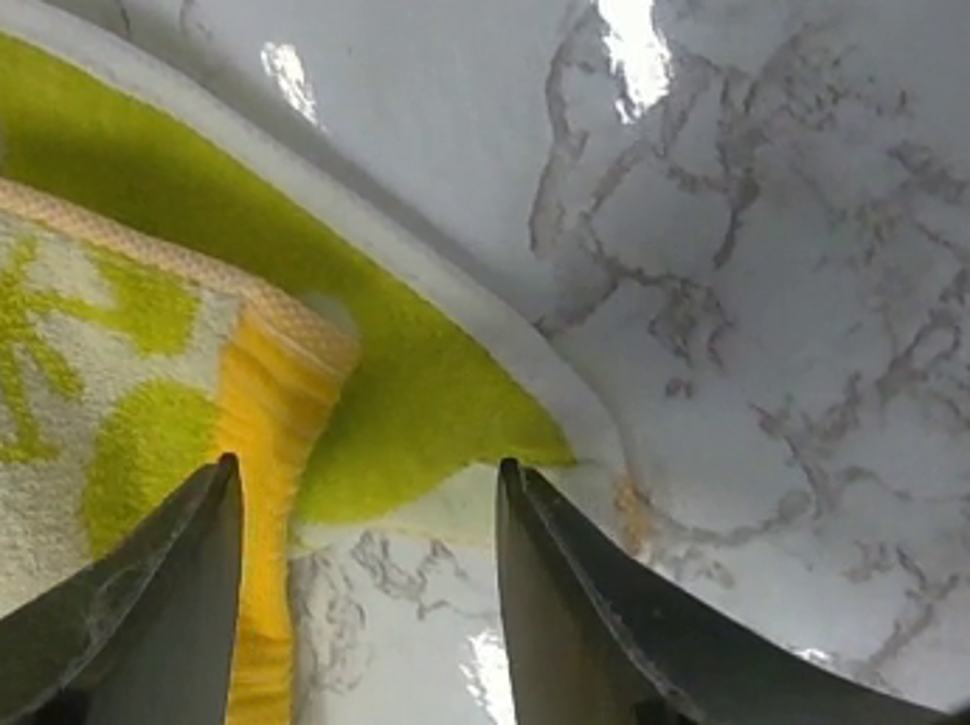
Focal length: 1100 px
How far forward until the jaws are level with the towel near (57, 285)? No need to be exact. 0.03m
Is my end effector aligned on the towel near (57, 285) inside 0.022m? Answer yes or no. no
